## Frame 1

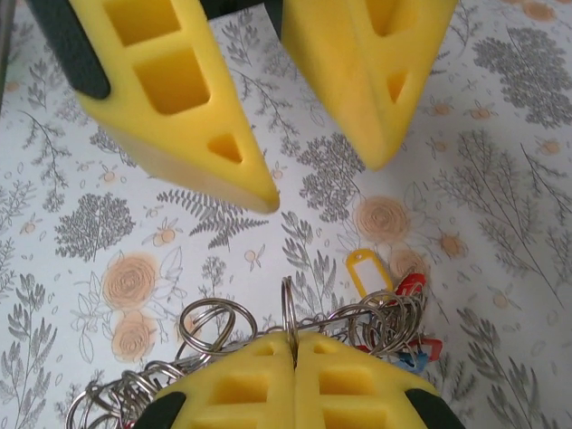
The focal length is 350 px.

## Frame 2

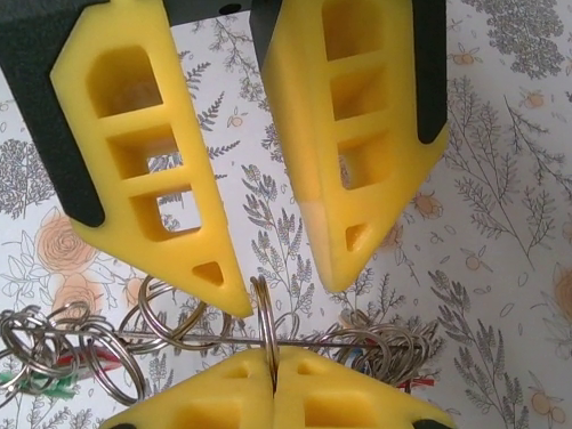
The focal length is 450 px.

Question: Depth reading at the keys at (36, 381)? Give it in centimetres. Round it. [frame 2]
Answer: It's 25 centimeters away.

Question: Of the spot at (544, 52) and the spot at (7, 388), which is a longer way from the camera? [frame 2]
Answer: the spot at (544, 52)

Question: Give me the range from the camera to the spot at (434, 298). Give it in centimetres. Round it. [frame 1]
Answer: I'd say 24 centimeters.

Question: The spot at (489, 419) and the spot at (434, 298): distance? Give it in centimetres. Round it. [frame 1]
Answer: Close to 8 centimeters.

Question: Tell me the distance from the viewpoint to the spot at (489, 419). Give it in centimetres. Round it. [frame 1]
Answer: 21 centimeters.

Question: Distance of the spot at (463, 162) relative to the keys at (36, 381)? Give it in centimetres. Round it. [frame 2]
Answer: It comes to 31 centimeters.

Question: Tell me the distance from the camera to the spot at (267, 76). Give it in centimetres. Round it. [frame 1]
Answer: Close to 35 centimeters.

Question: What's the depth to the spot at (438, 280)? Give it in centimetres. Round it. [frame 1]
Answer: Depth: 25 centimeters.

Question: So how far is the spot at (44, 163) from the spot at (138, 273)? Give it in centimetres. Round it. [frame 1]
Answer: It's about 14 centimeters.

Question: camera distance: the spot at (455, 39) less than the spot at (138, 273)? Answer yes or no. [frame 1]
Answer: no

